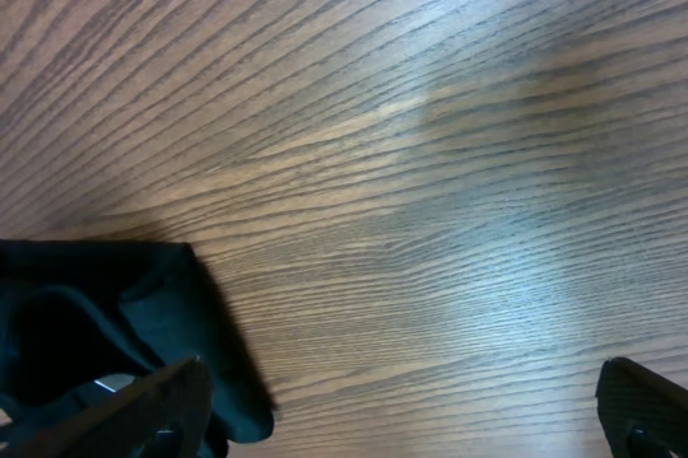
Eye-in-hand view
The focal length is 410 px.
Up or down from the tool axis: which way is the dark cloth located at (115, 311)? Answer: down
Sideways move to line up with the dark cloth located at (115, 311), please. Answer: left: 175 millimeters
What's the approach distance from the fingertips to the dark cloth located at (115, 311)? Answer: roughly 131 millimeters
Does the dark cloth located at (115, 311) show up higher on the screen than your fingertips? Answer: yes
